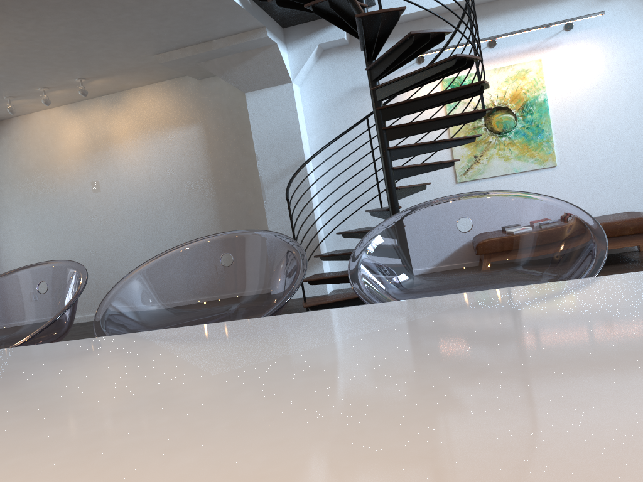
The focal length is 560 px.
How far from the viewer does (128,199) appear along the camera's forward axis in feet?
24.6

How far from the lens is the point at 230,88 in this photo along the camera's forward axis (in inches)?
276

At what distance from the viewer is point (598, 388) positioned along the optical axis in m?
0.45

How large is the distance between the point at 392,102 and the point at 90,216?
14.3 feet

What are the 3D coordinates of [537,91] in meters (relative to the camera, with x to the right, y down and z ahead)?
(2.41, -1.67, 6.20)

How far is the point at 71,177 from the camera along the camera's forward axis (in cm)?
767

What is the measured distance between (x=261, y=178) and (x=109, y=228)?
7.94 feet

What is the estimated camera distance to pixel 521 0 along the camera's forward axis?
615 centimetres

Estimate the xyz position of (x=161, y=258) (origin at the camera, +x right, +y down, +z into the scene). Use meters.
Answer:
(-0.44, 0.05, 1.54)

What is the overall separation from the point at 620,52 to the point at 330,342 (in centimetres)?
651

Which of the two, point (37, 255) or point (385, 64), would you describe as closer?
point (385, 64)

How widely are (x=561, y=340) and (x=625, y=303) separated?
0.16 meters

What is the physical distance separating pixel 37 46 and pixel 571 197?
18.8 ft

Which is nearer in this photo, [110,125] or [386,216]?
[386,216]

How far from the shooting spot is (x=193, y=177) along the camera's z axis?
23.8 ft

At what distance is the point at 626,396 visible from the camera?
42 cm

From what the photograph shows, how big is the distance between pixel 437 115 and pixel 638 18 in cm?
228

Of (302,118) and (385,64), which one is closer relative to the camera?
(385,64)

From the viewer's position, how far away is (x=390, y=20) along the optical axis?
4.37 m

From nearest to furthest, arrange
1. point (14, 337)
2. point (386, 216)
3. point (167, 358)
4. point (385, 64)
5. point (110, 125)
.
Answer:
point (167, 358) → point (14, 337) → point (385, 64) → point (386, 216) → point (110, 125)

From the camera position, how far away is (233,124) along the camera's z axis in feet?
23.2

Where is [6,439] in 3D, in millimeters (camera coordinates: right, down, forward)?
(-322, 202, 569)

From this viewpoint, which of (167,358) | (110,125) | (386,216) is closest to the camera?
(167,358)
